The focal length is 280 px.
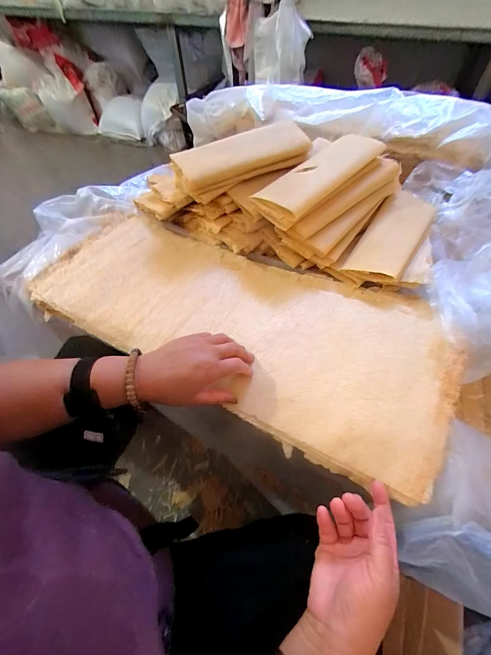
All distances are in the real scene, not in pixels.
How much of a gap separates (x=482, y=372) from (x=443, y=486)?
19.5cm

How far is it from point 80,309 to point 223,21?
1.826 m

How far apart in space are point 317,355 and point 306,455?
5.81 inches

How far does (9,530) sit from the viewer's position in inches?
8.47

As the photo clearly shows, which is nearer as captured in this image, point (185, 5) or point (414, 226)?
point (414, 226)

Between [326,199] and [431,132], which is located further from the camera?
[431,132]

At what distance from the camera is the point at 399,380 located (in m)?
0.373

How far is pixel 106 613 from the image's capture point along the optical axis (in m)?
0.203

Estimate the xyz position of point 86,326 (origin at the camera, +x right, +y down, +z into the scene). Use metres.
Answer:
(-0.269, 0.003, 0.500)

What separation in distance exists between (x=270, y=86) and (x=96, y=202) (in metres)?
0.645

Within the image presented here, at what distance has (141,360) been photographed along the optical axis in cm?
35.8

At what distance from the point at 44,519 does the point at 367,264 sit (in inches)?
21.63

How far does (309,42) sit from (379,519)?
1818 mm

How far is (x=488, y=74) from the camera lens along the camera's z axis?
134.0 cm

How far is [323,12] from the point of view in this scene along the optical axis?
5.906 feet

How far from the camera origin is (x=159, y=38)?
184.8 cm

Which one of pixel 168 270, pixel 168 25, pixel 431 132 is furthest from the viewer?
pixel 168 25

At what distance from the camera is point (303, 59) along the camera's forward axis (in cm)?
129.2

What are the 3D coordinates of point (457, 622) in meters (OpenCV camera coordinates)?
(0.339, 0.472, 0.391)

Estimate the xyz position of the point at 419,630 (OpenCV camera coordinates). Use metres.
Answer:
(0.291, 0.506, 0.412)

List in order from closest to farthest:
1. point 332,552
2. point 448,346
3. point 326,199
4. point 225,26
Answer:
point 332,552 < point 448,346 < point 326,199 < point 225,26

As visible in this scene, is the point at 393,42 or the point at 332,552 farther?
the point at 393,42

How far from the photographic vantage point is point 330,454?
33.4 centimetres
